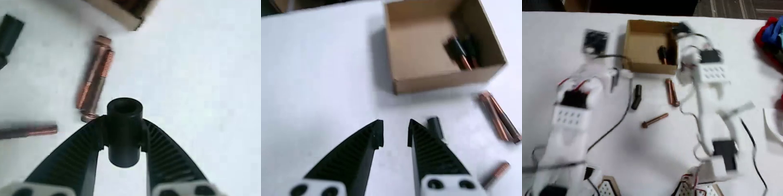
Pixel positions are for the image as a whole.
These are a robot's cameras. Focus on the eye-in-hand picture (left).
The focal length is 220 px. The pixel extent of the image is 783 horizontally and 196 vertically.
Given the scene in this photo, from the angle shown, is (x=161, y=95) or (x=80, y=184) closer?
(x=80, y=184)

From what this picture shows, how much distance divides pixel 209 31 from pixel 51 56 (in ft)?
0.522

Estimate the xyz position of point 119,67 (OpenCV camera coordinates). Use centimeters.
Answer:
(-1.1, -3.1, 21.8)

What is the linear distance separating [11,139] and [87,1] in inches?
6.02

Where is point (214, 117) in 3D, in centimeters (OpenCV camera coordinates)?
(9.1, 2.1, 23.7)

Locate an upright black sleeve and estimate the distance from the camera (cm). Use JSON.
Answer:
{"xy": [125, 117], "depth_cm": 11.8}

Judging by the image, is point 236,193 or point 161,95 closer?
point 161,95

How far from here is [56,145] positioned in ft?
0.735

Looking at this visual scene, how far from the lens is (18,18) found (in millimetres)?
200

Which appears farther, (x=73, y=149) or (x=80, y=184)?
(x=73, y=149)

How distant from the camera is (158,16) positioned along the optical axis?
0.213 m

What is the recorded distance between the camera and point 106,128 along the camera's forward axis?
127 millimetres

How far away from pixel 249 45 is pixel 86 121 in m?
0.185

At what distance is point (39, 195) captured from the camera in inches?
2.85

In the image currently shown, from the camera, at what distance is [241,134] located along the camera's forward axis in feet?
0.798

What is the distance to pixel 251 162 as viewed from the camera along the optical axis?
250 millimetres

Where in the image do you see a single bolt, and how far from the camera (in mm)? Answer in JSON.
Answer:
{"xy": [16, 133], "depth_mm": 207}

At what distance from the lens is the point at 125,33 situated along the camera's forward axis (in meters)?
0.212
